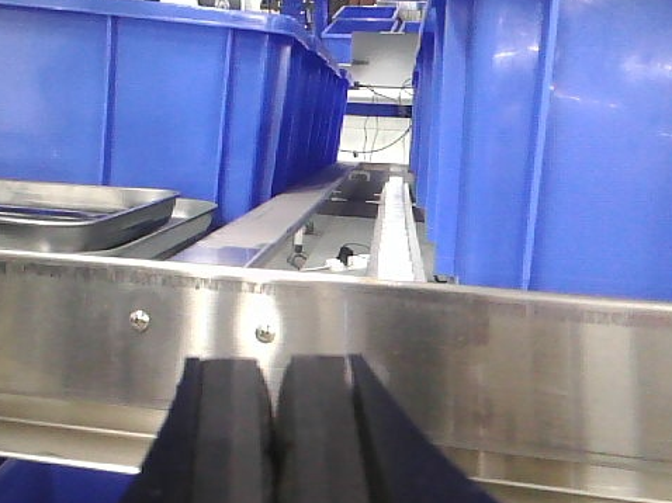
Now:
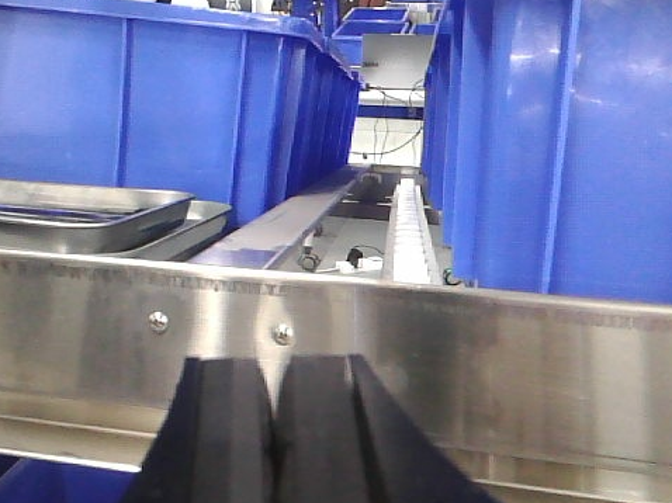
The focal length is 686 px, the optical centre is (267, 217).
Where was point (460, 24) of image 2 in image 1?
[442, 22]
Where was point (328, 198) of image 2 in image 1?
[314, 196]
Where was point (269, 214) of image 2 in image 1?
[254, 212]
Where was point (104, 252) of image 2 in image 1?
[86, 250]
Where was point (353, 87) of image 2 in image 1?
[341, 85]
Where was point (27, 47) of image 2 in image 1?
[11, 44]
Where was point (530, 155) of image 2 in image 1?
[511, 152]
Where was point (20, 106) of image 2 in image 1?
[4, 104]
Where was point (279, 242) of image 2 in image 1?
[262, 240]
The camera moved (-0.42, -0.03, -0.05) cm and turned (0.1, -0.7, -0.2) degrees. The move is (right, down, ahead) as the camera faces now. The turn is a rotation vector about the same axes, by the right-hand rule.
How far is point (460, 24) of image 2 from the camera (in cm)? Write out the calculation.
Match in image 1: (442, 22)
Lens distortion: small
With the camera's turn undone = (442, 22) rotated by (-0.1, 0.7, 0.2) degrees = (452, 23)
Disparity in x = 452 - 460 = -8 px, too small to triangulate
Estimated depth ≈ 37.1 cm
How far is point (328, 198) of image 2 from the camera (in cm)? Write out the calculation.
Match in image 1: (314, 196)
Lens distortion: small
With the camera's turn undone = (314, 196) rotated by (-0.1, 0.7, 0.2) degrees = (322, 197)
Disparity in x = 322 - 328 = -6 px, too small to triangulate
Estimated depth ≈ 61.5 cm
